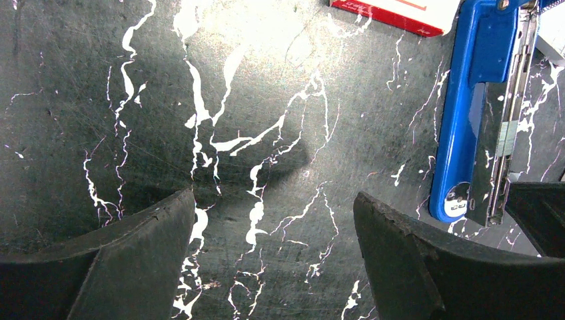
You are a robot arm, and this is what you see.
Which way is the stapler, left or right of the gripper jaws?
=> right
Which way is the box seen at (424,17), left or right of the gripper jaws?
=> right
the depth at the stapler (cm)?
=> 15.9
Along the tool's pointing axis, how far past the tip is the box seen at (424,17) (cm)?
=> 7.3
